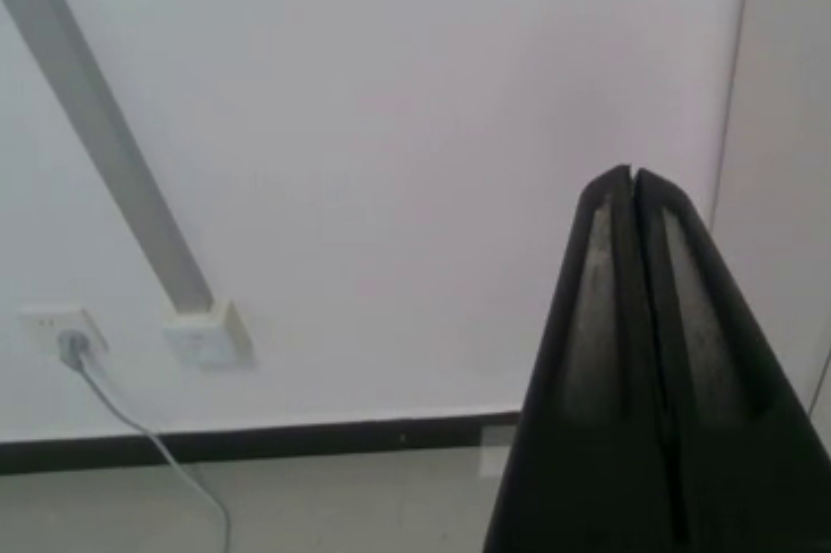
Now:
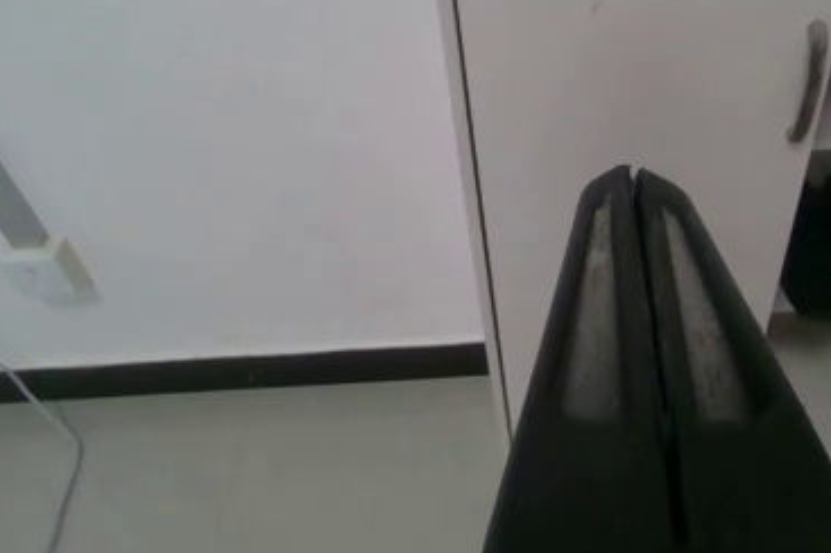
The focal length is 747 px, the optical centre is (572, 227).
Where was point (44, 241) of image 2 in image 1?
[209, 306]
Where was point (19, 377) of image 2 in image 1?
[161, 440]
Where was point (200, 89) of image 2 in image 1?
[407, 146]
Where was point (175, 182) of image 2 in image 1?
[362, 243]
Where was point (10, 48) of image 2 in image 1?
[206, 106]
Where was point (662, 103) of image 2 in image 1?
out of view
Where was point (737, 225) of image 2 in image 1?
out of view
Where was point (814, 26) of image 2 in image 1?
out of view
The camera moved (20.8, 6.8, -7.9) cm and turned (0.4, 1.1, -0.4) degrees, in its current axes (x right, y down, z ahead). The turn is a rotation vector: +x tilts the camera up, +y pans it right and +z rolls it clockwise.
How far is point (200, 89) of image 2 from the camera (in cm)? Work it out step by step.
In image 1: (407, 146)
Lens distortion: small
With the camera's turn undone = (407, 146) rotated by (-0.4, -1.1, 0.4) degrees = (393, 150)
Parallax in x = 393 - 200 = 193 px
Pixels from centre = 393 - 572 = -179 px
Depth = (focal length × move right - pixels from centre × move ahead) / parallax = (747 × 20.8 - (-179) × (-7.9)) / 193 = (15537.6 - 1414.1) / 193 = 14123.5 / 193 = 73.2 cm
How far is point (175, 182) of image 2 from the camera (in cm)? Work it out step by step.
In image 1: (362, 243)
Lens distortion: small
With the camera's turn undone = (362, 243) rotated by (-0.4, -1.1, 0.4) degrees = (346, 247)
Parallax in x = 346 - 175 = 171 px
Pixels from centre = 346 - 572 = -226 px
Depth = (focal length × move right - pixels from centre × move ahead) / parallax = (747 × 20.8 - (-226) × (-7.9)) / 171 = (15537.6 - 1785.4) / 171 = 13752.2 / 171 = 80.4 cm
